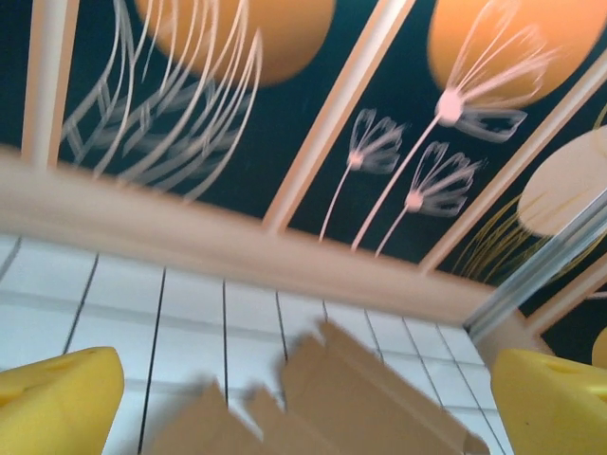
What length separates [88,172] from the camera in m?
0.53

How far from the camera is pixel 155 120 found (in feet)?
1.64

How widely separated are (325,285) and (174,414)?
1.249 ft

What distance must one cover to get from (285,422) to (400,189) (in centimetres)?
40.6

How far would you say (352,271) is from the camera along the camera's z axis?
2.451 feet

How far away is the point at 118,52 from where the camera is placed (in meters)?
0.44

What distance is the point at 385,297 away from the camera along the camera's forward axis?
0.81 m

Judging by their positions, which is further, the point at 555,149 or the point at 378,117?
the point at 555,149

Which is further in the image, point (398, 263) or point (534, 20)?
point (398, 263)

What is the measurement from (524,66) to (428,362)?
0.54 meters

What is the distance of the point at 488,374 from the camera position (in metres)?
0.80

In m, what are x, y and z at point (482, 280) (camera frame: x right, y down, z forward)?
(0.409, 0.114, 0.846)

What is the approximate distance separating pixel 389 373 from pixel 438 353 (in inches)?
7.21

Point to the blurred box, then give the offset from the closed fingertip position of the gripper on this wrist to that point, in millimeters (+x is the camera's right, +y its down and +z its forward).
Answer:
[370, 399], offset (108, 237, 502)

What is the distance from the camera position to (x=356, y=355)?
651 millimetres

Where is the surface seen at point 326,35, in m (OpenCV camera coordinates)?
(0.032, -0.244, 0.469)

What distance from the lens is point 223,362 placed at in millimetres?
527

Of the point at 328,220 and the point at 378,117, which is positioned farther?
the point at 328,220
